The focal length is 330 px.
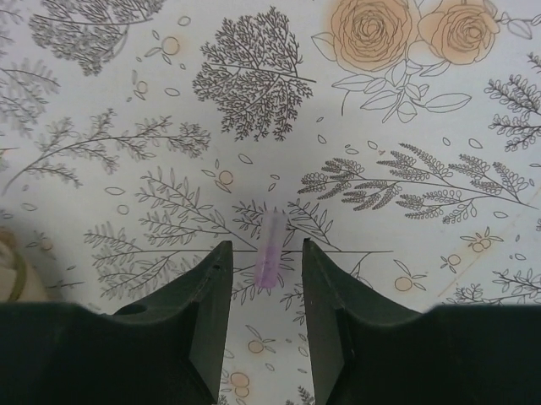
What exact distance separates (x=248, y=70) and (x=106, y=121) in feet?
0.269

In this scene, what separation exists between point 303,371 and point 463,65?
17.7 cm

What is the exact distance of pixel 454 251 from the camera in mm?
165

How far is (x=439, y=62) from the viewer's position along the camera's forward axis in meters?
0.153

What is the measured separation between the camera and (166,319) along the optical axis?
0.201 feet

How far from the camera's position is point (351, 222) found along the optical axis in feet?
0.557

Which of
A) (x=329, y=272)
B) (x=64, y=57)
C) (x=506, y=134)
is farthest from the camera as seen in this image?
(x=64, y=57)

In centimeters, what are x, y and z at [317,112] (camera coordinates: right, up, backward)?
(2.3, 4.6, -16.4)

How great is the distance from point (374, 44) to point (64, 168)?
0.177 meters

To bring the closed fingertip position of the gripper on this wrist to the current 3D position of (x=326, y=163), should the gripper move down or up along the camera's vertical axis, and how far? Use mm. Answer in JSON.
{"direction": "up", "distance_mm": 41}

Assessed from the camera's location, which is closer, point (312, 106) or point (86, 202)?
point (312, 106)

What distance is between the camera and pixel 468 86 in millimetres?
153

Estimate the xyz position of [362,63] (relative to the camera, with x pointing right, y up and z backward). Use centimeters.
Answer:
(4.4, 6.8, -15.7)

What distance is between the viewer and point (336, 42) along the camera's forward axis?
0.157 metres

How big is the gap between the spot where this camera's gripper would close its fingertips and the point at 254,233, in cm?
2.9

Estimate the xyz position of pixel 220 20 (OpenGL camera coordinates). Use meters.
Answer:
(-0.025, 0.092, -0.163)

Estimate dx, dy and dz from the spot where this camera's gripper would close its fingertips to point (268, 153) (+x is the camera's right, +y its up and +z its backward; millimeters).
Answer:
(0, 46, -20)

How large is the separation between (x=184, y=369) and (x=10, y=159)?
0.190 m

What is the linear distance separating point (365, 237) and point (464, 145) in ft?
0.211

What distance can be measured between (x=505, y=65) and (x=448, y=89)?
2.6 centimetres

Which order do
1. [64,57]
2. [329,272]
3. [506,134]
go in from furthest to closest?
1. [64,57]
2. [506,134]
3. [329,272]

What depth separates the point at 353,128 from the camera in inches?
6.40

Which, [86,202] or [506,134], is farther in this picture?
[86,202]

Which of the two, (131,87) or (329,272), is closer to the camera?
(329,272)

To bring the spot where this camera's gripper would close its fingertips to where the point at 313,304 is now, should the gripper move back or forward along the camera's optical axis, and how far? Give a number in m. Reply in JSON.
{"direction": "back", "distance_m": 0.042}

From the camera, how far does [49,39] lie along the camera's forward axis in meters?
0.175

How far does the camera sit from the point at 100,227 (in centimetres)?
18.8
